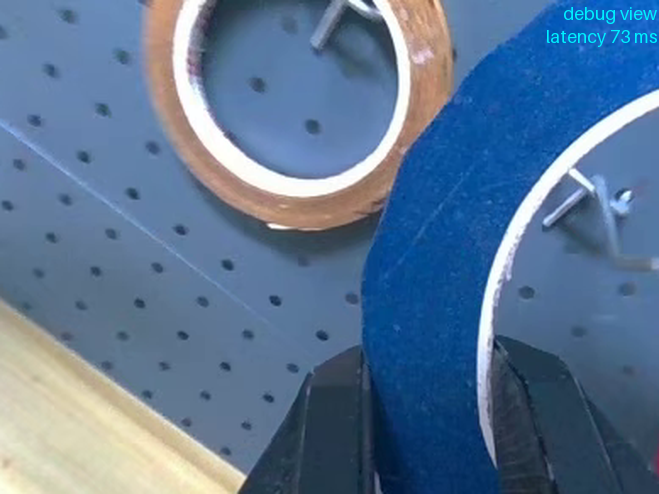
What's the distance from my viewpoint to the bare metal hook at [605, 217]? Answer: 20.8 centimeters
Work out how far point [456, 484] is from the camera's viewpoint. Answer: 8.8 centimeters
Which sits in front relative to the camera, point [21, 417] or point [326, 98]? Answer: Point [326, 98]
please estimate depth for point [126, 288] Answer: 29.8 centimeters
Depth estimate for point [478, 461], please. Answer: 8.8 centimeters
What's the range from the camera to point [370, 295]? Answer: 9.5 centimeters
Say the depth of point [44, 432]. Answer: 29.8 centimeters
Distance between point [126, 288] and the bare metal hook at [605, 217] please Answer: 20.0 centimeters
